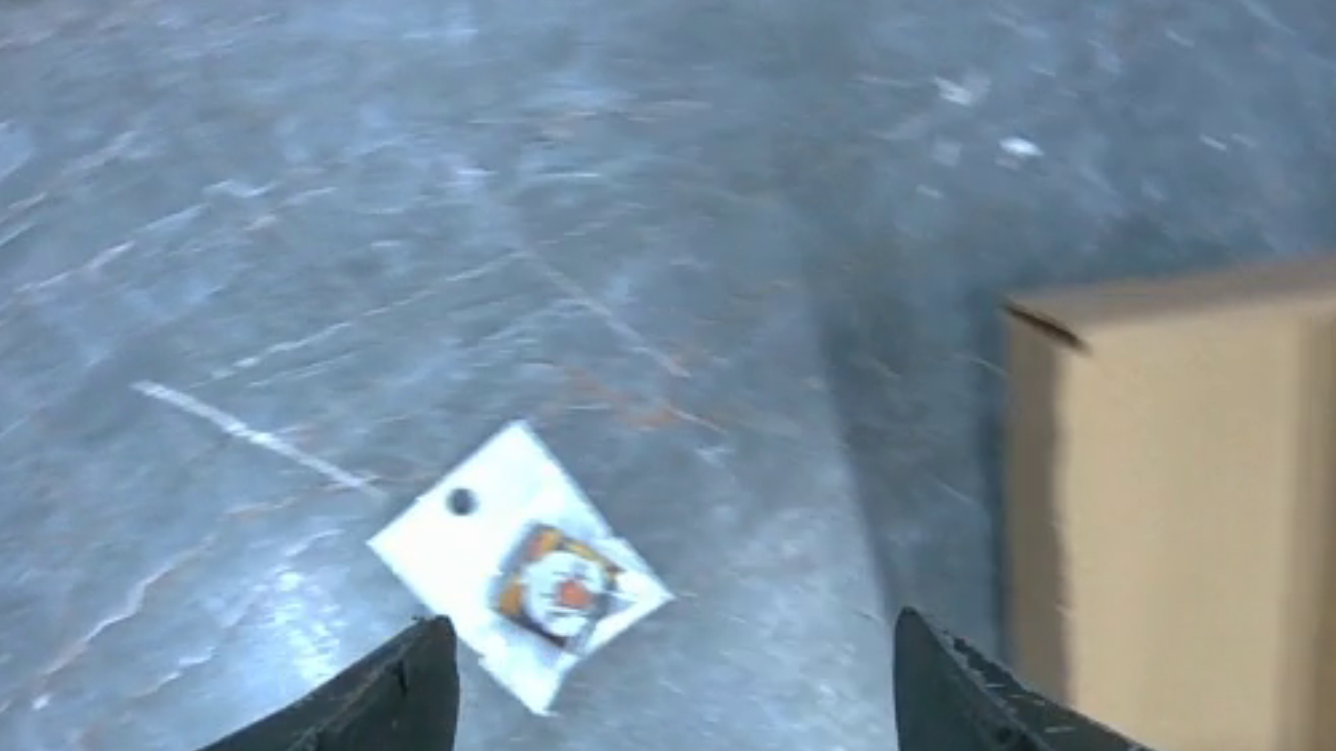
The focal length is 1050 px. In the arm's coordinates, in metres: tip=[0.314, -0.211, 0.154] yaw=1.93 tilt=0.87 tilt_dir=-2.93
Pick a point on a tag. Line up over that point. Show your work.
Tag: at (522, 599)
Where the gripper would land: (593, 577)
Error right in the picture ≈ -0.020 m
Error up in the picture ≈ -0.006 m
Picture right, in the arm's axes = (cos(yaw), sin(yaw)) = (cos(1.93), sin(1.93)) = (-0.352, 0.936)
Picture up, in the arm's axes = (-sin(yaw), cos(yaw)) = (-0.936, -0.352)
Move = error right × picture right + error up × picture up = -0.020 × (-0.352, 0.936) + (-0.006) × (-0.936, -0.352) = (0.013, -0.017) m
New position = tip + move = (0.314, -0.211) + (0.013, -0.017) = (0.327, -0.228) m
Length of the move = √(0.013² + (-0.017)²) = 0.021 m
Already lined up (within 0.02 m)? 0.021 ≥ 0.02, so no
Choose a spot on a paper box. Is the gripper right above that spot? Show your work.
Paper box: at (1259, 573)
Where the gripper would land: (593, 577)
Error right in the picture ≈ 0.176 m
Error up in the picture ≈ -0.001 m
Picture right, in the arm's axes = (cos(yaw), sin(yaw)) = (cos(1.93), sin(1.93)) = (-0.352, 0.936)
Picture up, in the arm's axes = (-sin(yaw), cos(yaw)) = (-0.936, -0.352)
Move = error right × picture right + error up × picture up = 0.176 × (-0.352, 0.936) + (-0.001) × (-0.936, -0.352) = (-0.061, 0.165) m
New position = tip + move = (0.314, -0.211) + (-0.061, 0.165) = (0.253, -0.046) m
Length of the move = √((-0.061)² + 0.165²) = 0.176 m
Lined up (within 0.02 m)? 0.176 ≥ 0.02, so no
